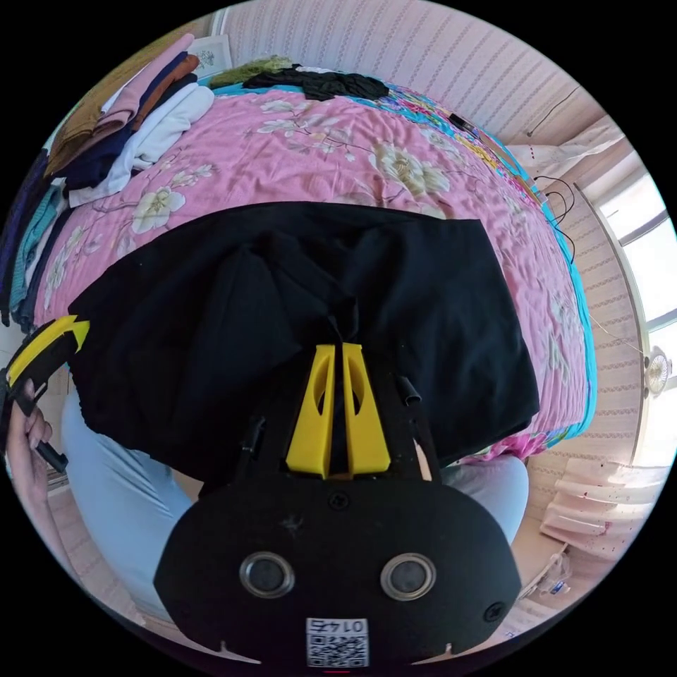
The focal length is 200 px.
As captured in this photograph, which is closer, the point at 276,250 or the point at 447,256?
the point at 276,250

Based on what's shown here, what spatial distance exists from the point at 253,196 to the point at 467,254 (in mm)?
206

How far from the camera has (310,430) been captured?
0.223 feet

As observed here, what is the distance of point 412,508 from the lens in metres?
0.040

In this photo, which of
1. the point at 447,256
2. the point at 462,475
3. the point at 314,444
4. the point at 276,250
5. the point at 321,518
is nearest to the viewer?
the point at 321,518

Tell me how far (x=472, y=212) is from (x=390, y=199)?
5.89 inches

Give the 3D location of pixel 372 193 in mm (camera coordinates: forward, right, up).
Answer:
(168, 34, 155)

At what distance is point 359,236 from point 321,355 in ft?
0.292

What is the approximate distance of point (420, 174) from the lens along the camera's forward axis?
0.201 meters

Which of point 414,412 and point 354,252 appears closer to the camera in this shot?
point 414,412

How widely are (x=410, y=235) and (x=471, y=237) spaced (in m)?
0.079

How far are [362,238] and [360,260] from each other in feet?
0.062

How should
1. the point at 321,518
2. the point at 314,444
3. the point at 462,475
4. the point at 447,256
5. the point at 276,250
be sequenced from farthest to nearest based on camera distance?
1. the point at 462,475
2. the point at 447,256
3. the point at 276,250
4. the point at 314,444
5. the point at 321,518

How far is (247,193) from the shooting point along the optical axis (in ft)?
0.460

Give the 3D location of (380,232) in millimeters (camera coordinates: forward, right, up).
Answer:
(131, 30, 83)

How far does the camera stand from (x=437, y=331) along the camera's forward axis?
13.4 centimetres

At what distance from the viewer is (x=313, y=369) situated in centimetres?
9.5

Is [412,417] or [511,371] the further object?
[511,371]

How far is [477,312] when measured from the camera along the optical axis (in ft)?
0.474

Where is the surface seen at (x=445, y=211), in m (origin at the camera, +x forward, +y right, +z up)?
(0.184, 0.126, 0.158)

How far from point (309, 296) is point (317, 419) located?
77 mm

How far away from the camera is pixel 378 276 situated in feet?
0.421

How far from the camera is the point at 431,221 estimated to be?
14.9 centimetres
